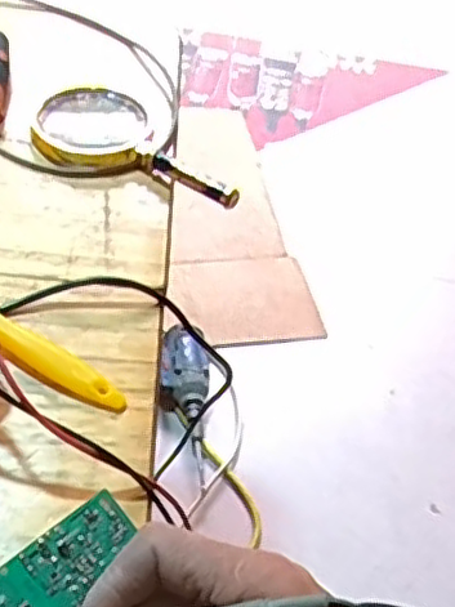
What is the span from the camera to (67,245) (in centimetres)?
52.6

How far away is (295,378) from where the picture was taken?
1177 millimetres

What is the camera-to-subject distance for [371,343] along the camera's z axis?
50.04 inches

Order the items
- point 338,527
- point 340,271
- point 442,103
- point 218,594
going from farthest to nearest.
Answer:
point 442,103 > point 340,271 > point 338,527 > point 218,594

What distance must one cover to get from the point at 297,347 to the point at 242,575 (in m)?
0.945

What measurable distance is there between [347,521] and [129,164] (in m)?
0.635

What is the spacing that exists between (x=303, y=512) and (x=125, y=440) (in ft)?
2.140

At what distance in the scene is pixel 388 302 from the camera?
53.07 inches

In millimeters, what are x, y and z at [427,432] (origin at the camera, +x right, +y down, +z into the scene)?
(283, 184, 1167)

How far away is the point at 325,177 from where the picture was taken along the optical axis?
5.102 feet

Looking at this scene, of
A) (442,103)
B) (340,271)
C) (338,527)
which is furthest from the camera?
(442,103)

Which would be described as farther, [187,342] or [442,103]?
[442,103]

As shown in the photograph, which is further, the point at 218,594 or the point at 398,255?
the point at 398,255

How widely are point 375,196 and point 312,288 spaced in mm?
319

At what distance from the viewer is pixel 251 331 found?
1.239 metres

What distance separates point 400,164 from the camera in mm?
1636

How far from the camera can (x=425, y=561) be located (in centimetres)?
102.3

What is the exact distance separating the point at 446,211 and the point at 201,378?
0.629 m

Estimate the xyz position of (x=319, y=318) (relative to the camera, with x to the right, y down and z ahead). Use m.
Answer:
(0.141, 0.025, 1.276)

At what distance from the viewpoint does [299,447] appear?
109.6 cm

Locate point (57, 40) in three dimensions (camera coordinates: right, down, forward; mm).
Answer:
(-141, -217, 681)

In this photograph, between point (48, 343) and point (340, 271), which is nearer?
point (48, 343)

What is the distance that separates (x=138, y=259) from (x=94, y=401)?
115 mm
